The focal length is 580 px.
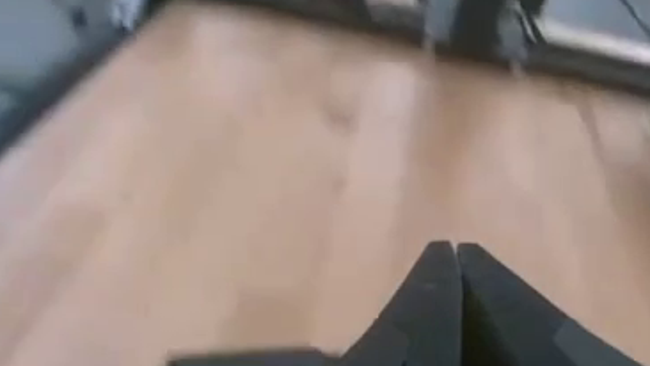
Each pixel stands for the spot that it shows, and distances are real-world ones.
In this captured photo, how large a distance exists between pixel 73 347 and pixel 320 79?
35.3 centimetres

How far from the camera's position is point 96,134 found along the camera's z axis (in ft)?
1.544

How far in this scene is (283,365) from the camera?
0.262 meters

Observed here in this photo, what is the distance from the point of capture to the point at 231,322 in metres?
0.344

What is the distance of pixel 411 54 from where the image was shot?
2.192 ft

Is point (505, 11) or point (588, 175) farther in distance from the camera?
point (505, 11)

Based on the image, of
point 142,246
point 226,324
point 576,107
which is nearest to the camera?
point 226,324

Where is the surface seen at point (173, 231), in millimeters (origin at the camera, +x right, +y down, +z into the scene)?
(-98, 32, 396)

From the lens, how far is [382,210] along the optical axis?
439mm

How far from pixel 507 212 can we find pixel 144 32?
1.339 feet

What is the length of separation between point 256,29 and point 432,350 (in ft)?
2.068

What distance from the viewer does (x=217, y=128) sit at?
495mm

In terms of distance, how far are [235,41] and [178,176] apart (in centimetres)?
23.6

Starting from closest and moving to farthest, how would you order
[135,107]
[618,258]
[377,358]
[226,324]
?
[377,358] → [226,324] → [618,258] → [135,107]

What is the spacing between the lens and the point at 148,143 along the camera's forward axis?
47.0cm

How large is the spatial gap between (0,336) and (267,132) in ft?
0.814

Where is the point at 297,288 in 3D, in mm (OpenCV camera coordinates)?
(-16, 66, 368)

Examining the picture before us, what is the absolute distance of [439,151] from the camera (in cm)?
51.2

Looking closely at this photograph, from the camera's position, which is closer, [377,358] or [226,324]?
[377,358]

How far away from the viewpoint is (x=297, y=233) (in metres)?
0.407

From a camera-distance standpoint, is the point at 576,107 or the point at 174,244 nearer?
the point at 174,244

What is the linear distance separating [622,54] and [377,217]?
1.606ft

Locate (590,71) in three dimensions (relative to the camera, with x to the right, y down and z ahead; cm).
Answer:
(32.6, -13.6, 66.5)
